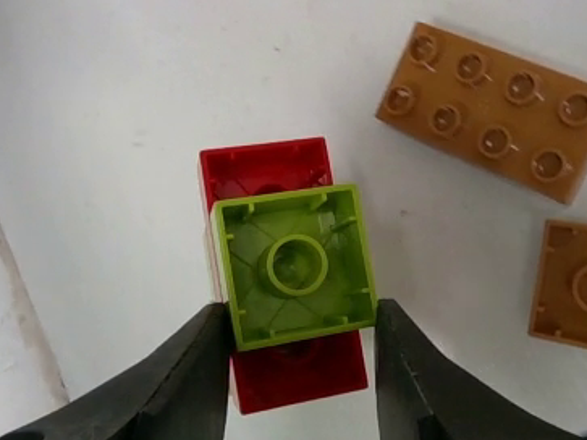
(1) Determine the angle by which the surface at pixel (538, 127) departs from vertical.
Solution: 88°
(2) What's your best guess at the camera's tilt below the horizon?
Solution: 57°
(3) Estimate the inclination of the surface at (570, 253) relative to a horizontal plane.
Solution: 5°
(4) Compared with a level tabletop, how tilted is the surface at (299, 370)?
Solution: 34°
